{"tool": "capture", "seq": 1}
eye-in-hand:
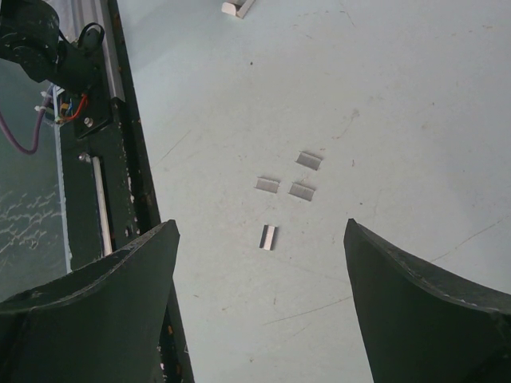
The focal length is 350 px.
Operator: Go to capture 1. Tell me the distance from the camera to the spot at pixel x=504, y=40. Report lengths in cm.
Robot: 32.6
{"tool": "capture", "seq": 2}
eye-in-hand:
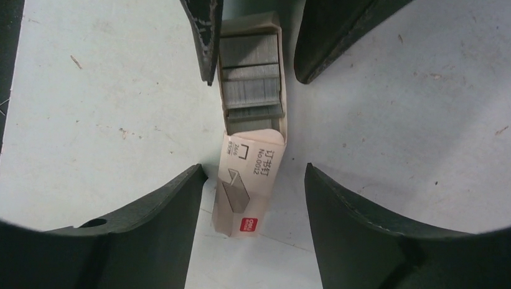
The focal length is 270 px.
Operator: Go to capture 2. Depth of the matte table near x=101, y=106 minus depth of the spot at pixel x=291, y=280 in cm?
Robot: -5.6
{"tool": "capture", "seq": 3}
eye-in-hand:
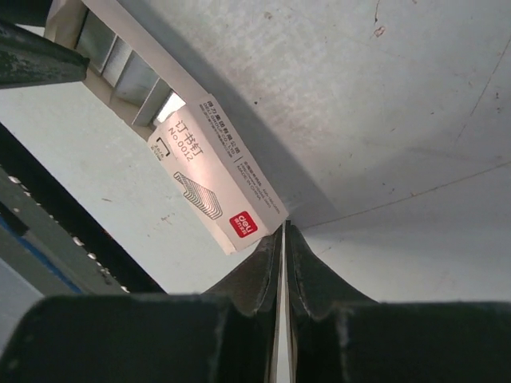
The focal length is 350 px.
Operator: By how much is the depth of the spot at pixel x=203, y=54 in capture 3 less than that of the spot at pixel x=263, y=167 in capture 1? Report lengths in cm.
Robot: 27.6
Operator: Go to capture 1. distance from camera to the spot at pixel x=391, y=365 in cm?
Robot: 9.5
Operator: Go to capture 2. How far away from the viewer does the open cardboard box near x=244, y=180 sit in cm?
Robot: 13.0
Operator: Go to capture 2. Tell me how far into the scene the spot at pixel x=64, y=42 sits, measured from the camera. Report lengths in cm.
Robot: 12.3
